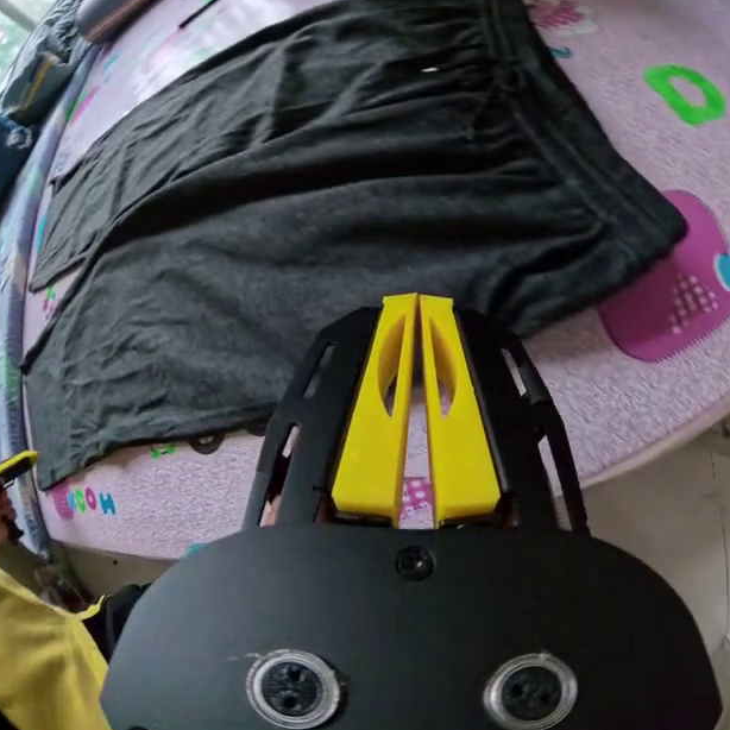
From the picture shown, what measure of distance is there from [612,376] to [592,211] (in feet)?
0.40

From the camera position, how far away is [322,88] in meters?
0.28

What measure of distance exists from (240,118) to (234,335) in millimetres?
275

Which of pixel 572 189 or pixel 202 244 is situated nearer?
pixel 572 189

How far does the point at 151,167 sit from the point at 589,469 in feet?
2.09

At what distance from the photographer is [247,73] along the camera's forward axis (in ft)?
1.08

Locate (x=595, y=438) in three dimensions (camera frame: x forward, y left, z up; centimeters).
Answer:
(20.5, -16.2, -6.0)

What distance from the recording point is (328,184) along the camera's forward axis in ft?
0.90

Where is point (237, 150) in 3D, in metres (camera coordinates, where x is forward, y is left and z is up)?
(0.318, 0.156, 0.235)

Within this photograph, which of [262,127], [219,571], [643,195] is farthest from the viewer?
[262,127]

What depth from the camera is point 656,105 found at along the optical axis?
6.58 inches

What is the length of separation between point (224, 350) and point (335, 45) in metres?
0.37

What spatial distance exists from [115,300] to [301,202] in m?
0.31

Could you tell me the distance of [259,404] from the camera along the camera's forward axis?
29.5 centimetres

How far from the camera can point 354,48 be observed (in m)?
0.27

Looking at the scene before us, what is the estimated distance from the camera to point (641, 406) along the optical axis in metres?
0.19

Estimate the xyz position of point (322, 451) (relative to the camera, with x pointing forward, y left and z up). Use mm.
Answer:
(74, 10, -19)

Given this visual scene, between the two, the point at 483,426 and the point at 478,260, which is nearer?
the point at 483,426

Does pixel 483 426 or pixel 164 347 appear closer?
pixel 483 426

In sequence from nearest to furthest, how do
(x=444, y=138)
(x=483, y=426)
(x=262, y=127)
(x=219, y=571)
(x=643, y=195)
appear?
(x=219, y=571) < (x=483, y=426) < (x=643, y=195) < (x=444, y=138) < (x=262, y=127)

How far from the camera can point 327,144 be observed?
0.27 m

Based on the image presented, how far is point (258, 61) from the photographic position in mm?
323

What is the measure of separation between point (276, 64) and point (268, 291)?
0.31m
